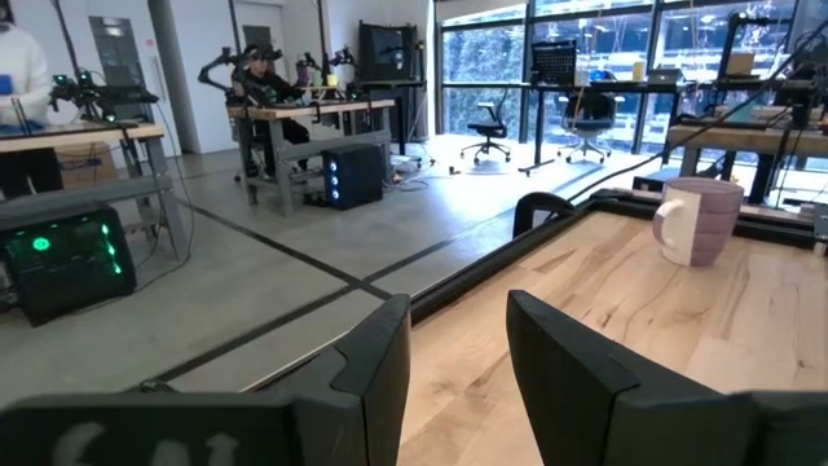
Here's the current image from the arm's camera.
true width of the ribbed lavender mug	92 millimeters.
